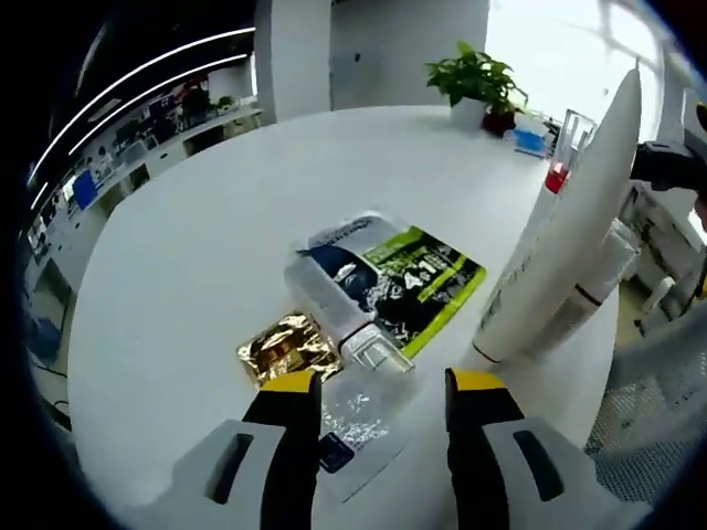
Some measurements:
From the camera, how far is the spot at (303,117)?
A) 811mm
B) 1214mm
A
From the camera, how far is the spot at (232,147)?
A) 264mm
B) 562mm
B
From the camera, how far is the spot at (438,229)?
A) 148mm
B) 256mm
B
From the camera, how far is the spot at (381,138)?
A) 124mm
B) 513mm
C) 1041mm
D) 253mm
B
